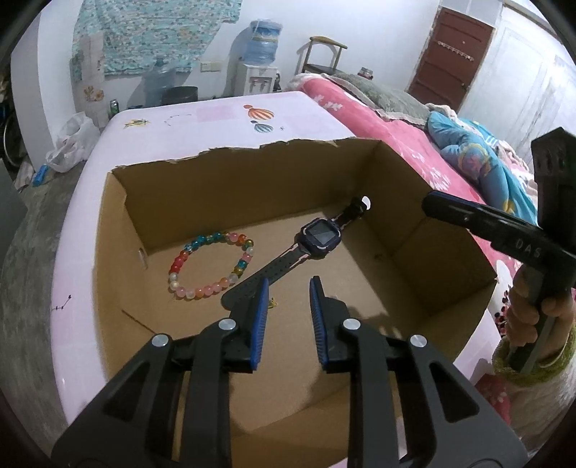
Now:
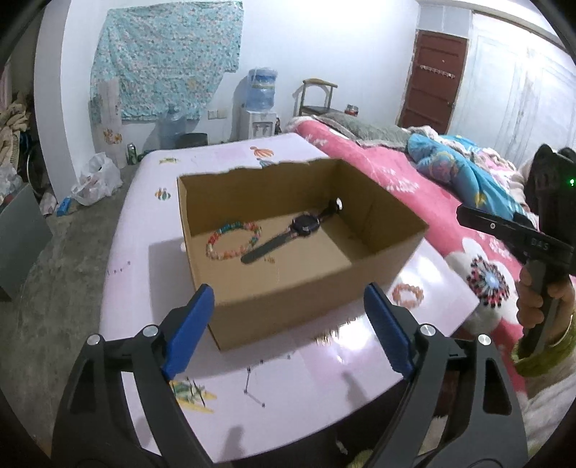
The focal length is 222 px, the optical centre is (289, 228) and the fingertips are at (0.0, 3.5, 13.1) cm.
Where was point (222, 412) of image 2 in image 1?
out of view
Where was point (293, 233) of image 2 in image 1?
[303, 253]
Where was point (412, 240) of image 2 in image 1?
[480, 298]
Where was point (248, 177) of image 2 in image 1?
[235, 162]
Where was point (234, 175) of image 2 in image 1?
[208, 159]
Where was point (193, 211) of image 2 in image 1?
[145, 217]
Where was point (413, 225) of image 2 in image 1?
[480, 270]
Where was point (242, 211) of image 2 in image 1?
[223, 213]
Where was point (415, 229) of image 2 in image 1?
[484, 279]
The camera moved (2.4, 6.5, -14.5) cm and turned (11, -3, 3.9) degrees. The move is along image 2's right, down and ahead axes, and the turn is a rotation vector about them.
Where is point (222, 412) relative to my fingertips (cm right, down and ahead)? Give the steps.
Same point in image 1: out of view, so can't triangulate
Depth ≈ 16.5 cm
Right of the camera ≈ -7.1 cm
Down from the camera ≈ 19.4 cm
From the fingertips = (right, down, depth) - fingertips = (-7.1, 19.4, 16.5) - (0.0, 3.5, 13.1) = (-7.1, 15.9, 3.4) cm
Between the fingers? no
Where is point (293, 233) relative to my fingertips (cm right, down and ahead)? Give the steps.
Same point in image 1: (303, 253)
Lens distortion: small
Corrected for the turn = (303, 253) rotated by (-11, 3, -3.9) degrees = (319, 296)
Parallax in y = 296 - 233 = 63 px
Pixels from centre = 296 - 228 = 68 px
Depth = (focal length · move down - pixels from centre · move ahead) / parallax = (222 · 6.5 - 68 · (-14.5)) / 63 = (1443 - (-986)) / 63 = 2429 / 63 = 38.6 cm
Right of the camera = (x - centre x) · depth / focal length = (293 - 289) · 38.6 / 222 = 0.7 cm
Down from the camera = (y - centre y) · depth / focal length = (233 - 228) · 38.6 / 222 = 0.9 cm
From the fingertips = (right, down, depth) - fingertips = (0.7, 0.9, 38.6) - (0.0, 3.5, 13.1) = (0.7, -2.6, 25.5) cm
Between the fingers? no
